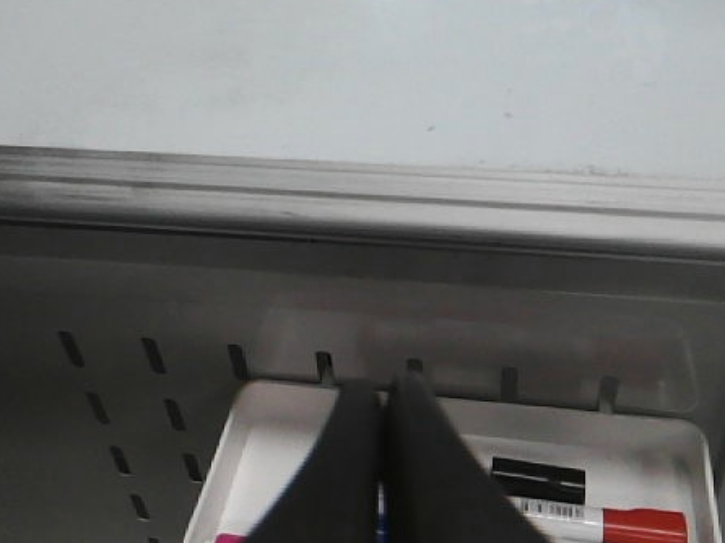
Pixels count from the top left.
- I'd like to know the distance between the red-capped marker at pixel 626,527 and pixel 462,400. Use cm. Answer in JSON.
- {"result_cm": 8.4}
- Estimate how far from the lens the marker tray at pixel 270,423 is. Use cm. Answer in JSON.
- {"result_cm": 36.4}
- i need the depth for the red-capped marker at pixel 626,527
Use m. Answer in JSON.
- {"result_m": 0.322}
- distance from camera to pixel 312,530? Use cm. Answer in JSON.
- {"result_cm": 7.7}
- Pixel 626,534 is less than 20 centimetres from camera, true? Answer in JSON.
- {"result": false}
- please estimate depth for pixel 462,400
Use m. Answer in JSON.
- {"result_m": 0.363}
